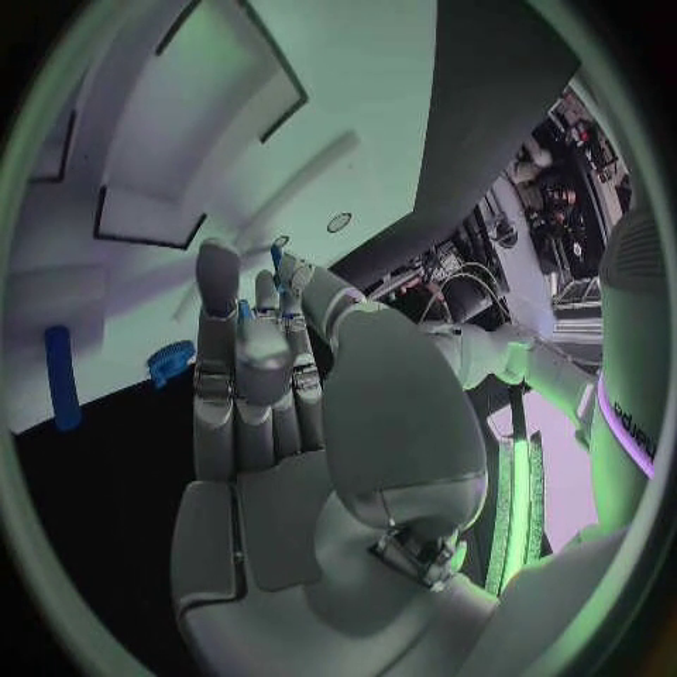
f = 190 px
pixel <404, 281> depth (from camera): 63 inches.
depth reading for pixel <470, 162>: 6 inches.
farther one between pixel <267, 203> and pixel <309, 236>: Pixel <309, 236>.
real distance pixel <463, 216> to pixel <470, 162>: 12 inches.
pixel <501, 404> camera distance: 89 inches.
